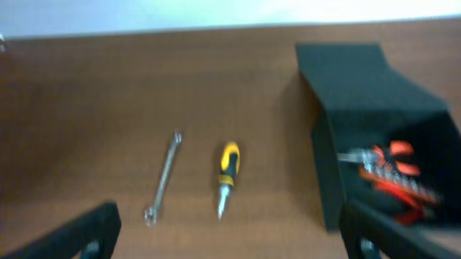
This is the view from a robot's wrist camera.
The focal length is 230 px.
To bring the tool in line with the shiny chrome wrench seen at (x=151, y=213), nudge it left.
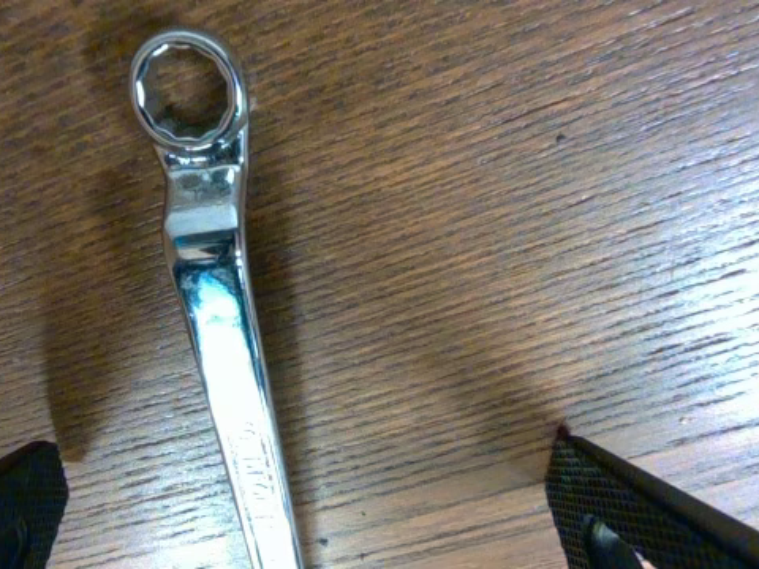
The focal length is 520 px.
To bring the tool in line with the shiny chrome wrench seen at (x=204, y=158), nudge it left.
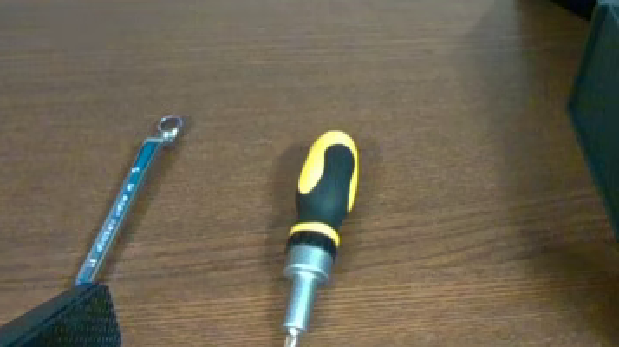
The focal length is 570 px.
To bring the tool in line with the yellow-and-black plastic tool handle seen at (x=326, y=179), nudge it left.
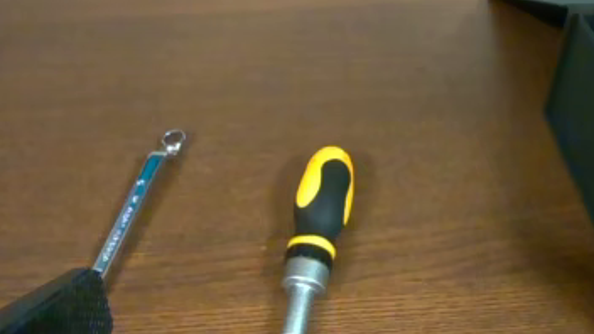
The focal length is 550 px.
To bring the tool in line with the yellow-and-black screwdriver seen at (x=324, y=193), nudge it left.
